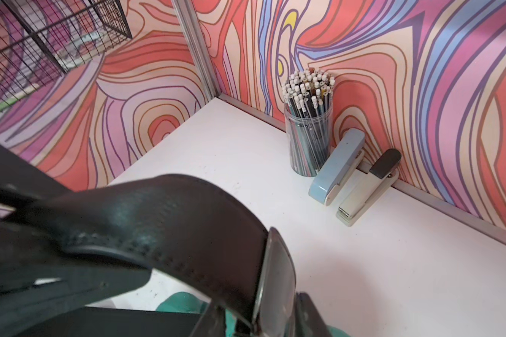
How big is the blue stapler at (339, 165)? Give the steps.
True size ≈ 15.4 cm
Edge pixels: (316, 200), (363, 132)
Size in the image = √((363 − 316)² + (200 − 132)²) = 83 px
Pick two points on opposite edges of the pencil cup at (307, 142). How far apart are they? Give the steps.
True size ≈ 7.4 cm
Edge pixels: (290, 143), (329, 141)
Size in the image = √((329 − 290)² + (143 − 141)²) = 39 px
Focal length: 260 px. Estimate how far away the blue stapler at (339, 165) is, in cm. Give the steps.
Distance = focal length × true size / size in the image = 260 × 15.4 / 83 = 48.2 cm
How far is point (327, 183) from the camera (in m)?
0.464
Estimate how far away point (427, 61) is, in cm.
36.5
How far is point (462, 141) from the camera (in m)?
0.395
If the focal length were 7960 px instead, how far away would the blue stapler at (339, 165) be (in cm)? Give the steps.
Distance = focal length × true size / size in the image = 7960 × 15.4 / 83 = 1476.9 cm
